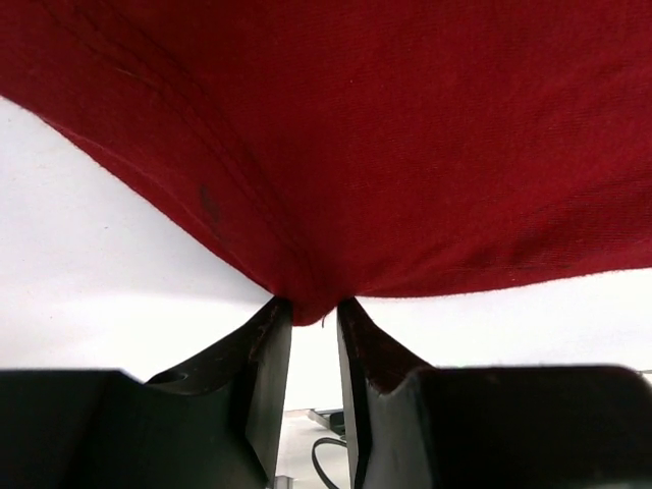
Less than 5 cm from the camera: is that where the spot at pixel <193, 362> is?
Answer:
no
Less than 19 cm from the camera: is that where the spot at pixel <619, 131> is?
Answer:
yes
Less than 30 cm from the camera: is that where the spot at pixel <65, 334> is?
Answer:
yes
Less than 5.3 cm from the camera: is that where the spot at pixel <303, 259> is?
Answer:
no
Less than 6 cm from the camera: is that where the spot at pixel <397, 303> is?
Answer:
no
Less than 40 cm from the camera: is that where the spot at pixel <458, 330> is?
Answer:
yes
